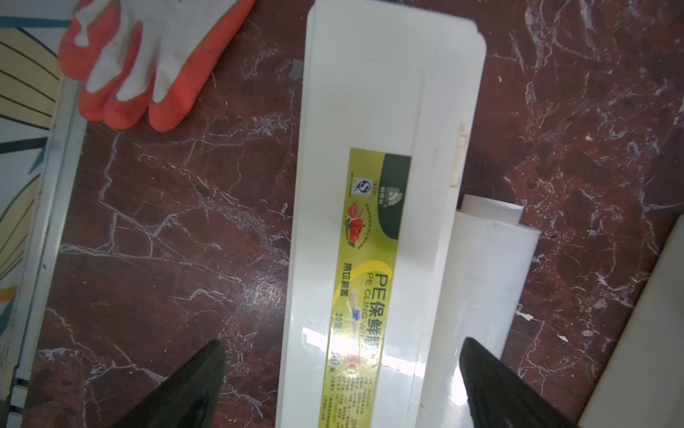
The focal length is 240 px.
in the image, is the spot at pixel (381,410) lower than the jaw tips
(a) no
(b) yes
b
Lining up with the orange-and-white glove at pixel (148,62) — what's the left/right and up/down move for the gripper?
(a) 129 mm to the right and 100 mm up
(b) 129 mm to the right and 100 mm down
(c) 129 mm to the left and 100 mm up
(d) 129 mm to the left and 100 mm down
c
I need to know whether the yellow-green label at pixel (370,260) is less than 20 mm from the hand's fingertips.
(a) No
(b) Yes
a
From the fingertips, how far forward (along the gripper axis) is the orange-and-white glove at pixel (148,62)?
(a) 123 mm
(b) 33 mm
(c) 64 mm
a
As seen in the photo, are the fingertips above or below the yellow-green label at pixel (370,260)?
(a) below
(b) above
a
